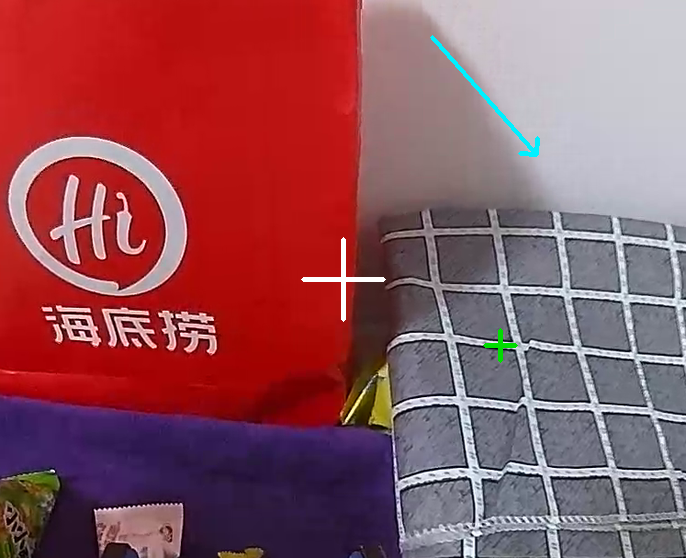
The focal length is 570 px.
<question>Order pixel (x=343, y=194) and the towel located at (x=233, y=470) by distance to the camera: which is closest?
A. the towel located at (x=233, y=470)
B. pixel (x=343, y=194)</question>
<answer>B</answer>
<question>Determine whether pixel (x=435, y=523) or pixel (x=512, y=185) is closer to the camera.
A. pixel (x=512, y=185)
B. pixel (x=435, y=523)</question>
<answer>B</answer>
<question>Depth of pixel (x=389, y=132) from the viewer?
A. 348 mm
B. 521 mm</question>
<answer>A</answer>
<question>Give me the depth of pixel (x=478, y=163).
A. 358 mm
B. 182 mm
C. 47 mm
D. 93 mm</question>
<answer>A</answer>
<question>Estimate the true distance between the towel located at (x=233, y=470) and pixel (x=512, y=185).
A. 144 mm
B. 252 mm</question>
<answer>B</answer>
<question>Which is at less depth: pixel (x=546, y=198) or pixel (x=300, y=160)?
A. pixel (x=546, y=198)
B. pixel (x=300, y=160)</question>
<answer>B</answer>
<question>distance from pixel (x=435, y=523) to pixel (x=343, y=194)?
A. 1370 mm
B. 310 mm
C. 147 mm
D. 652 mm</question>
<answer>C</answer>
